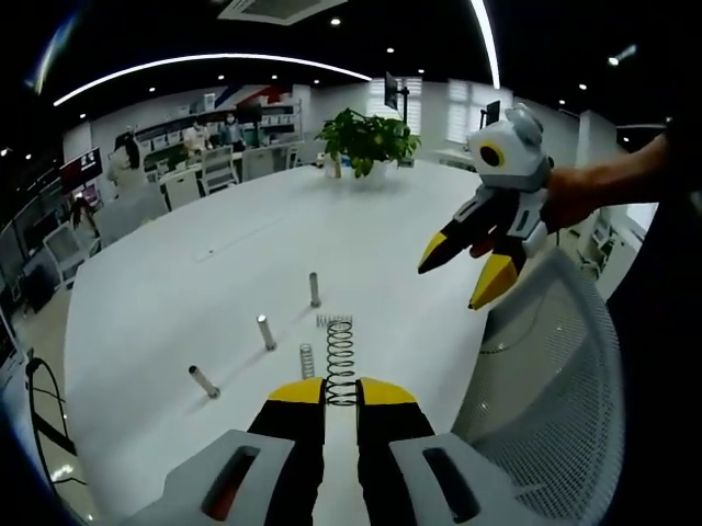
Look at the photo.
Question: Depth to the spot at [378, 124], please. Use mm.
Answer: 708 mm

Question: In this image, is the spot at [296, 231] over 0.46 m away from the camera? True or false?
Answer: true

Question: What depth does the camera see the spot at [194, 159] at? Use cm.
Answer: 263.7 cm

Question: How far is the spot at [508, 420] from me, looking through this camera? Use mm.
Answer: 176 mm

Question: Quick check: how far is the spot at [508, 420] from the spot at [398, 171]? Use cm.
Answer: 133.6 cm

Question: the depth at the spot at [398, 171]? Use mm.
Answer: 1259 mm

